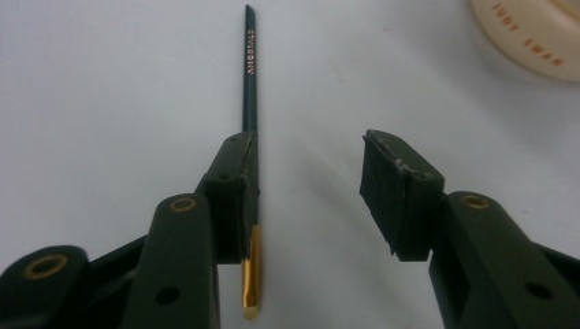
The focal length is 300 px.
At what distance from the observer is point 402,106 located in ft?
0.473

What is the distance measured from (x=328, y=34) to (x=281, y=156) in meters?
0.067

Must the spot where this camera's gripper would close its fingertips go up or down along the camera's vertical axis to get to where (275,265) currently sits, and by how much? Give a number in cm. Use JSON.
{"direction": "down", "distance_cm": 4.0}

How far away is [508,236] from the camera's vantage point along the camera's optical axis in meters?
0.062

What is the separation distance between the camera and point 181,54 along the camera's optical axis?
0.501 feet

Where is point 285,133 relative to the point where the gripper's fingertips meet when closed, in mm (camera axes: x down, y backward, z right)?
(-21, -32, -11)

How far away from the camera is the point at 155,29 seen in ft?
0.510

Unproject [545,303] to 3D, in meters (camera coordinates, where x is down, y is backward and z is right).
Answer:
(0.022, -0.048, 0.041)

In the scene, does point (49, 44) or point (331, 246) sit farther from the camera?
point (49, 44)

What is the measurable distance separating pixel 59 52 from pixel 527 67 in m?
0.234

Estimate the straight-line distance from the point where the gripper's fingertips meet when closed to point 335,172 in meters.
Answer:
0.031

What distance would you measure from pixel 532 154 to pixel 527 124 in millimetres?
15

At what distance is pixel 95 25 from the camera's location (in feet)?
0.515

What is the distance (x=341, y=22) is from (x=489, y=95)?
0.265 feet

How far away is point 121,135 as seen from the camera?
14.8 centimetres

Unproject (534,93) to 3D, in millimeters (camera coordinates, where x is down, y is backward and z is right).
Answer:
(-34, -143, 118)

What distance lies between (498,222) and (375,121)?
0.085 meters

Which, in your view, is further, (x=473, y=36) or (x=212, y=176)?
(x=473, y=36)

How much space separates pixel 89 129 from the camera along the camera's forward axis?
149 mm

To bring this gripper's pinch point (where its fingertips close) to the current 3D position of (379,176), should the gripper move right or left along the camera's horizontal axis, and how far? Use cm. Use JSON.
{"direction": "right", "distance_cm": 1.9}

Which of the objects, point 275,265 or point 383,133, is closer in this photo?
point 383,133

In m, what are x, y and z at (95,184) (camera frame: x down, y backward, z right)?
(0.010, -0.145, -0.096)

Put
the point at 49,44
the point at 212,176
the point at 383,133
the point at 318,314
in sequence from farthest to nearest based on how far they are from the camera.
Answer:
1. the point at 49,44
2. the point at 318,314
3. the point at 383,133
4. the point at 212,176

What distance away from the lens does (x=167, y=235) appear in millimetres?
62

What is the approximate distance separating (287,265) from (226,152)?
6.9cm

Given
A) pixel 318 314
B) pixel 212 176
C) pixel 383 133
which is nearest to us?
pixel 212 176

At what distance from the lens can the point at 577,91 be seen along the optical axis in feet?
0.468
